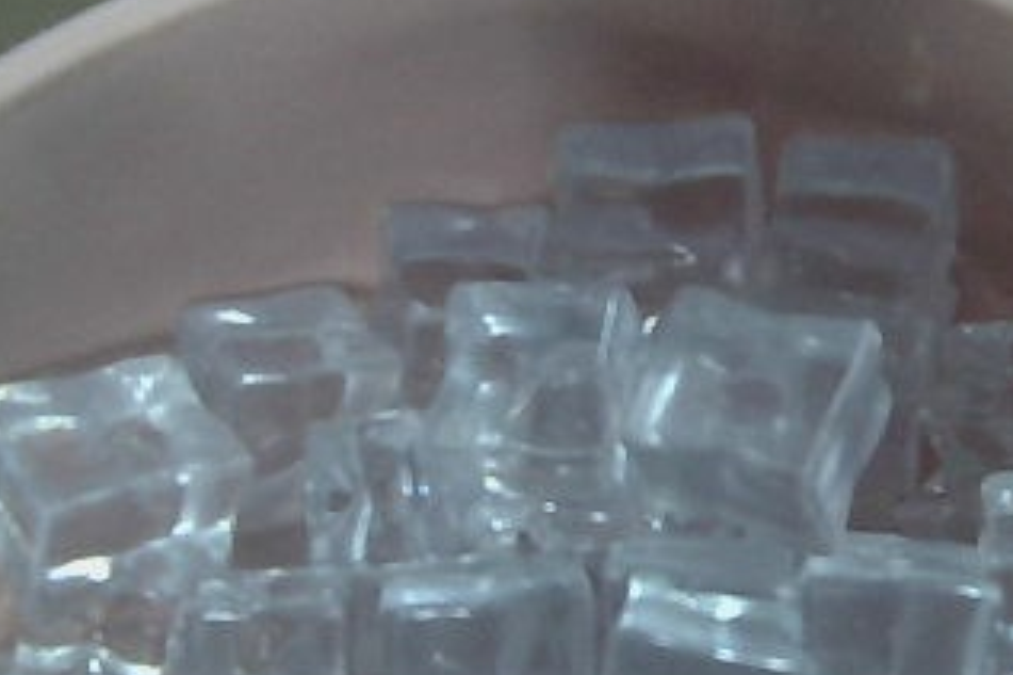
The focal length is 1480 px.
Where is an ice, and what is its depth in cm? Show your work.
Location: (752, 423)
Edge pixels: (631, 397), (872, 447)
Span in pixels = √((872 − 631)² + (447 − 397)²) = 246 px
Real span ≈ 2.9 cm
Distance = focal length × real span ÷ span in pixels = 1480 × 2.9 ÷ 246 = 17.4 cm
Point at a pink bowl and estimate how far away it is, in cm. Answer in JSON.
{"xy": [206, 135], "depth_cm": 15.0}
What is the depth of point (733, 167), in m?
0.173
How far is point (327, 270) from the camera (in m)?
0.187
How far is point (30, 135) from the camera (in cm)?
13.4
